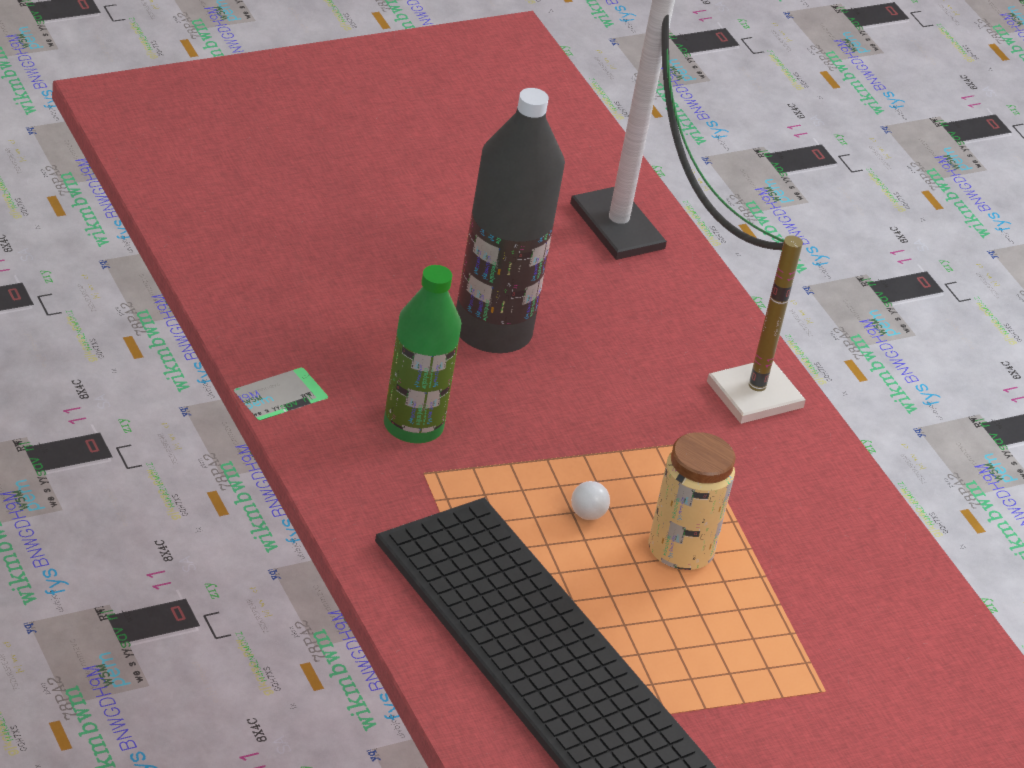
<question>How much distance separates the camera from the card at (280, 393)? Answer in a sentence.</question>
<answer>The scene depth at the card at (280, 393) is 3.28 metres.</answer>
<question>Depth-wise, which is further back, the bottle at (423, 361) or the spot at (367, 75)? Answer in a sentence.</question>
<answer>Of the bottle at (423, 361) and the spot at (367, 75), the more distant from the viewpoint is the spot at (367, 75).</answer>
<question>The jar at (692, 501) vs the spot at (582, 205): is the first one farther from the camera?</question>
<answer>no</answer>
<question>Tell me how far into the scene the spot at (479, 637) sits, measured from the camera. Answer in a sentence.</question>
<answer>Looking through the camera, the spot at (479, 637) is about 3.03 metres away.</answer>
